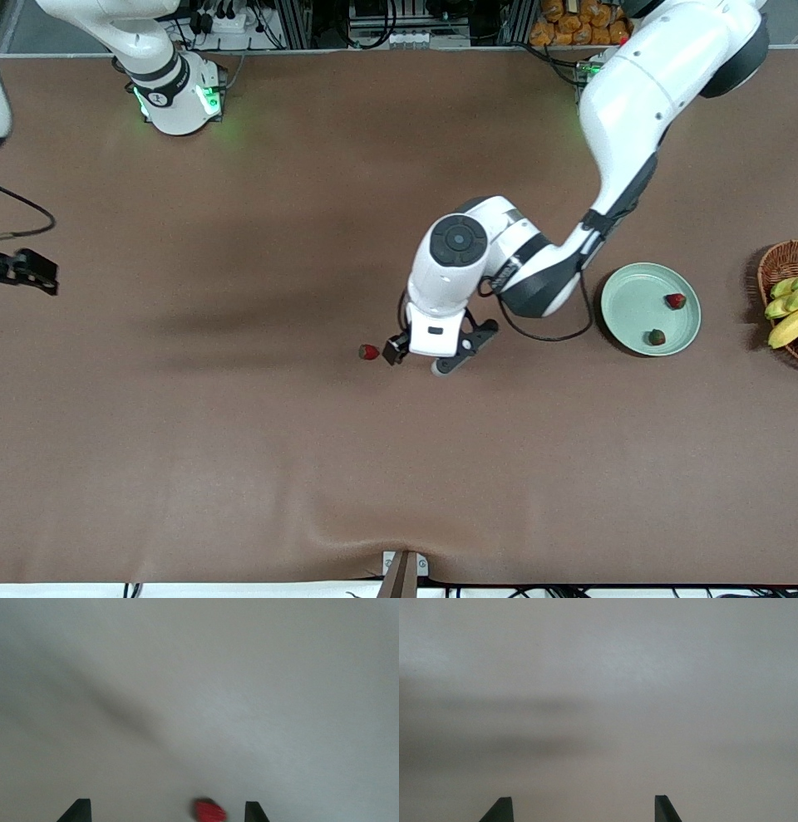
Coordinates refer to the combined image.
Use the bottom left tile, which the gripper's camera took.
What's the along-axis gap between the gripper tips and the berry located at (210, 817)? 90 mm
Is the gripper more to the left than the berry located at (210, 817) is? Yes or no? Yes
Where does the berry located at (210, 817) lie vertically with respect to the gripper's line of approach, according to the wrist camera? Down by 45 mm
